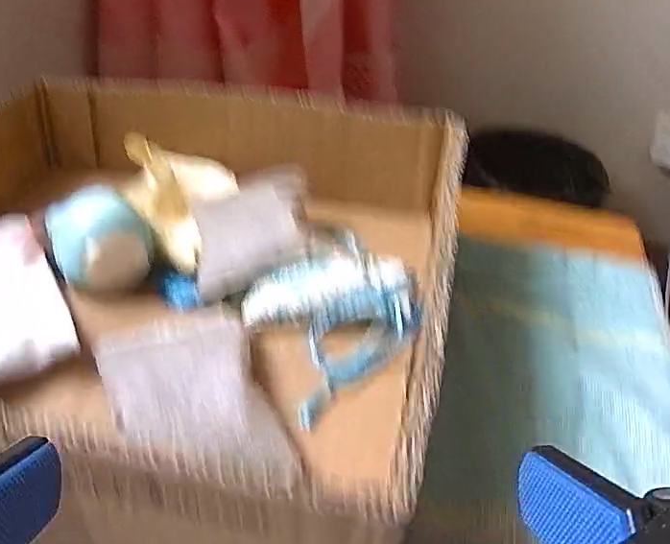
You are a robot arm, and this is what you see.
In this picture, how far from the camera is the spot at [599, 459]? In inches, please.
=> 11.4 inches
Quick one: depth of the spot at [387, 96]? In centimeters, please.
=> 102.1 centimeters
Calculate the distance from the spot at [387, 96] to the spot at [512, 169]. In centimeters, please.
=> 30.7 centimeters
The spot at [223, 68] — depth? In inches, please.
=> 32.6 inches
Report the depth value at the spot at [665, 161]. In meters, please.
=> 1.195 meters
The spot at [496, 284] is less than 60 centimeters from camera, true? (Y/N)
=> Y
